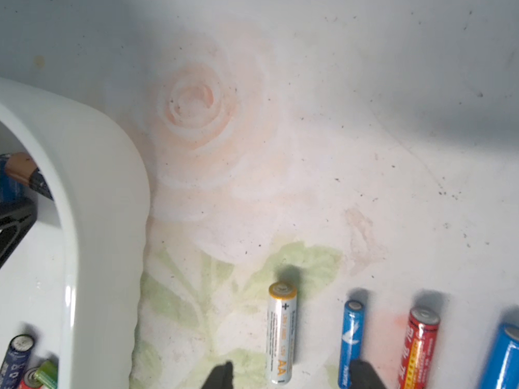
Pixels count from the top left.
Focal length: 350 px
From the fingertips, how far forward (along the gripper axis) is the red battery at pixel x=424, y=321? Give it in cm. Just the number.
5.4

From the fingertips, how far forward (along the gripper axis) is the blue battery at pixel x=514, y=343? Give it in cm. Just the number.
4.3

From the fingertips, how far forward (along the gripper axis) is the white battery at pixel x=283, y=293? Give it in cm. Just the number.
6.9

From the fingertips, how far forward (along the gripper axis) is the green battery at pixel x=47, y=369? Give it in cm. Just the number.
8.4

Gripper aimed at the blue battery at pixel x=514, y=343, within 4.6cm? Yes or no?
no

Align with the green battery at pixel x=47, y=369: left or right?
left

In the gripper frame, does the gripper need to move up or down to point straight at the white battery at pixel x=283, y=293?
down

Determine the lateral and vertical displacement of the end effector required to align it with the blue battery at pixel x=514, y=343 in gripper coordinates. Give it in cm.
right 10.0 and down 4.0

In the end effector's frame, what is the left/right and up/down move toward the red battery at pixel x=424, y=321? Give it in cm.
right 6.5 and down 3.9

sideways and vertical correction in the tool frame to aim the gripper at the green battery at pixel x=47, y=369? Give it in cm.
left 15.0 and down 11.5

